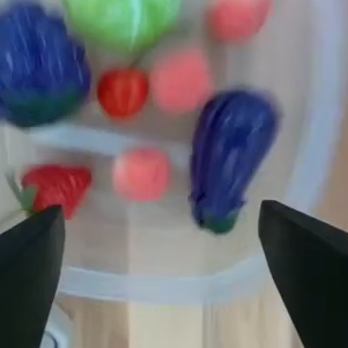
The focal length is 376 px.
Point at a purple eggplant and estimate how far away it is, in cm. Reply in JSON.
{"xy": [229, 156], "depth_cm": 16.5}
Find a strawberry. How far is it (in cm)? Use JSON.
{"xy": [56, 186], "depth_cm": 17.5}
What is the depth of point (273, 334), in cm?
21.7
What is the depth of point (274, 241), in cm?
9.7
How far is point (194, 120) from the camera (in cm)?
19.3
